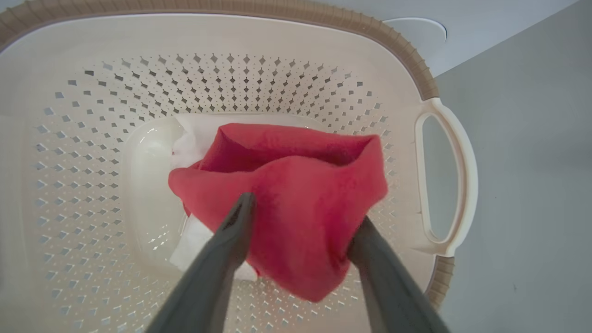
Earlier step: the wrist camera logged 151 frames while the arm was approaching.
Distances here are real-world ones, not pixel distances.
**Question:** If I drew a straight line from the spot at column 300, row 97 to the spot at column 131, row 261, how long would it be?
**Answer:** Approx. 0.241m.

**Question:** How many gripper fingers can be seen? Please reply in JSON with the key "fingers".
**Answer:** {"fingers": 2}

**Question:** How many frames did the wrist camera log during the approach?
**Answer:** It logged 151 frames during the approach.

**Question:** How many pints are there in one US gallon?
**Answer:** Eight pints.

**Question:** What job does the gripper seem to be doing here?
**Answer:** Moving cloth into or out of a basket.

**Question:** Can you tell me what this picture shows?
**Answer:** Two dark, blurry gripper fingers are over a pale plastic basket with small holes, with a red cloth and something white inside it.

